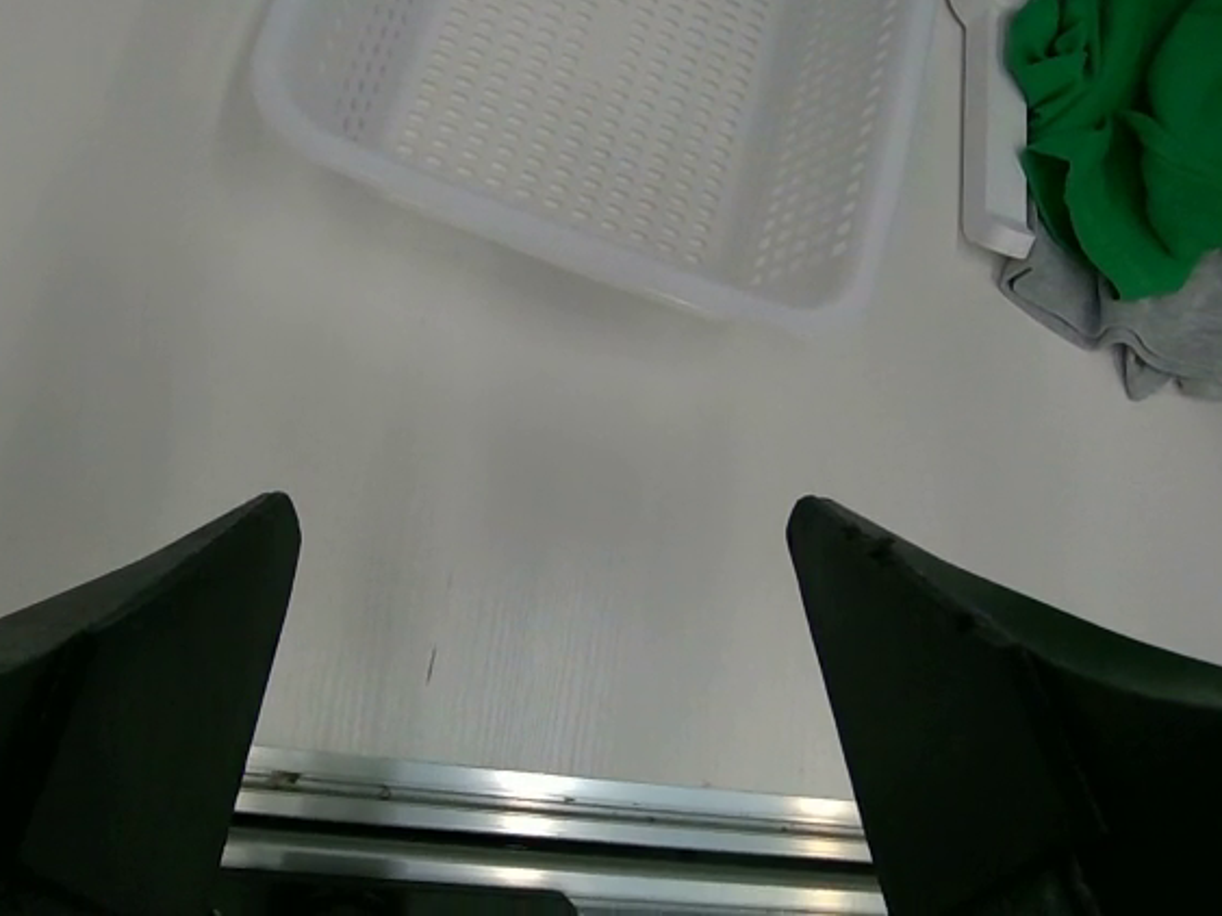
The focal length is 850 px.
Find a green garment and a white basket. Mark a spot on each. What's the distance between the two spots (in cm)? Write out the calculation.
Green garment: pixel (1129, 59), depth ≈ 49.5 cm
White basket: pixel (641, 79), depth ≈ 46.0 cm
Gap across the image ≈ 29.4 cm
Depth gap = 49.5 - 46.0 = 3.5 cm
Distance = sqrt(gap across the image^2 + depth gap^2) = sqrt(29.4^2 + 3.5^2) = 29.6 cm
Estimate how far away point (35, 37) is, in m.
0.391
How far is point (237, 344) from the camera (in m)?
0.385
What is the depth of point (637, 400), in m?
0.426
